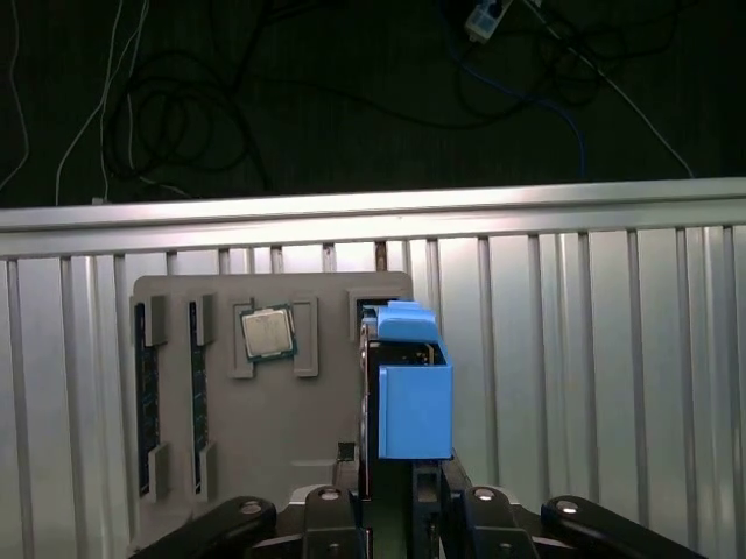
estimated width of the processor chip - 4 cm.
